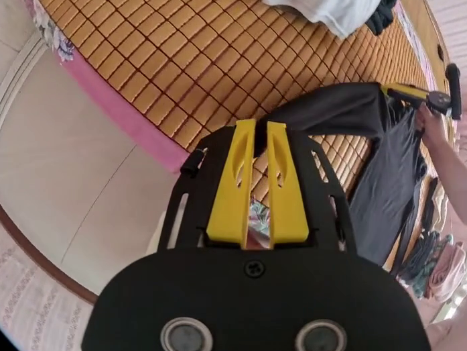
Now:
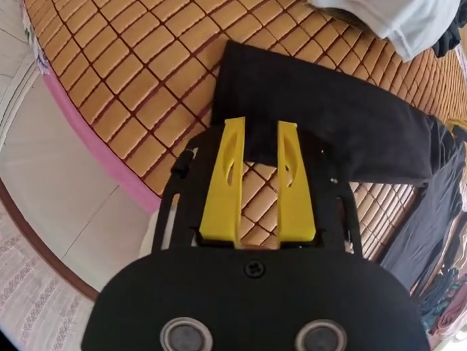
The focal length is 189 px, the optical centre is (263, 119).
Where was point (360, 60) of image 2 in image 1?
[305, 41]
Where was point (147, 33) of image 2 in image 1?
[157, 26]
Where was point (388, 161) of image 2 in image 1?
[337, 115]
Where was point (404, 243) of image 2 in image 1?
[369, 192]
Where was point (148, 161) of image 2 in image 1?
[159, 111]
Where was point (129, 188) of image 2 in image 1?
[144, 134]
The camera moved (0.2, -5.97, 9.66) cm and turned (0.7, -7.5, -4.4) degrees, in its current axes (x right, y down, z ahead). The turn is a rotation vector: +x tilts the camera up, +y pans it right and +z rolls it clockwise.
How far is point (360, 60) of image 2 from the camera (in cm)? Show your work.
Match in image 1: (305, 41)
Lens distortion: too large to triangulate
Depth: about 25.6 cm
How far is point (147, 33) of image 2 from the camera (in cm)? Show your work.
Match in image 1: (157, 26)
Lens distortion: too large to triangulate
Depth: about 16.5 cm
